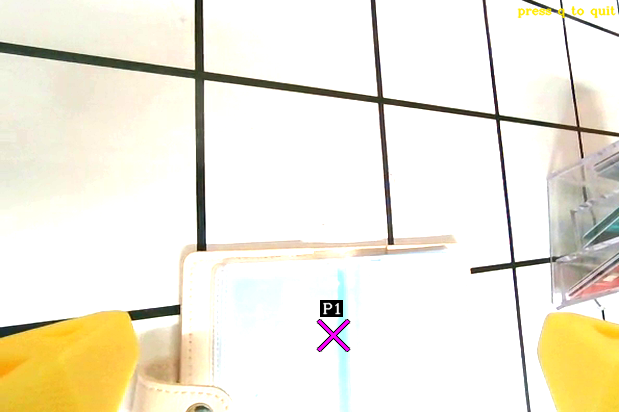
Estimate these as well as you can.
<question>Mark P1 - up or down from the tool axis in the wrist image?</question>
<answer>Down</answer>
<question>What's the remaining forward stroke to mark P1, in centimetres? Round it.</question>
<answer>7 cm</answer>
